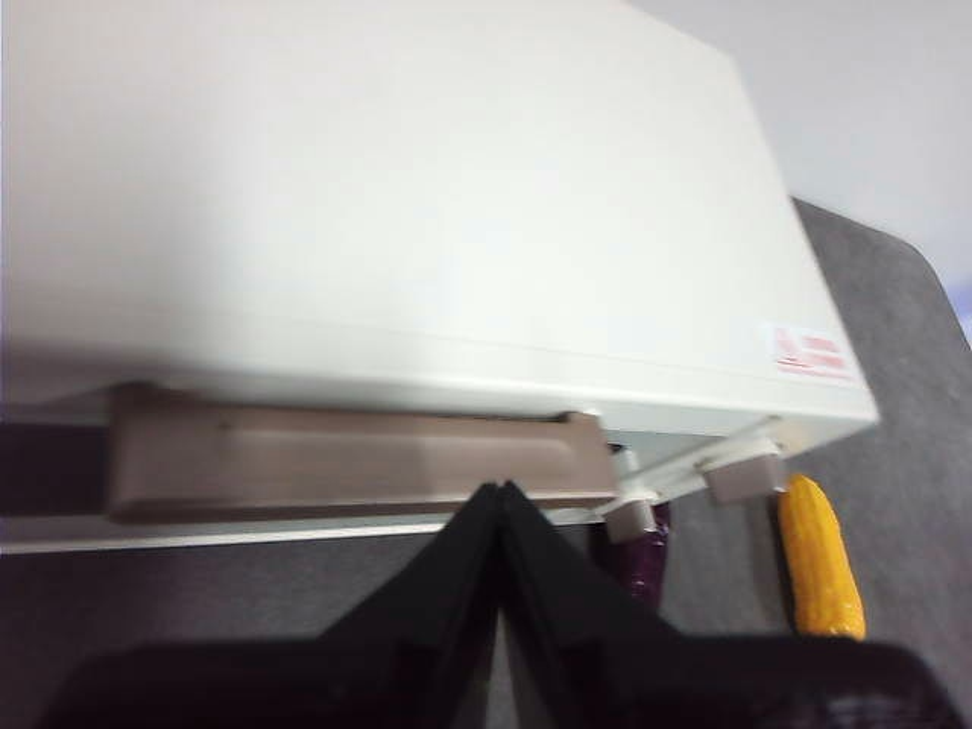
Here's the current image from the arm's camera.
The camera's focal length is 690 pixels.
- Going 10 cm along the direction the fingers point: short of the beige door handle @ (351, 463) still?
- No
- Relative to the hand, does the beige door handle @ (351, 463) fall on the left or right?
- Left
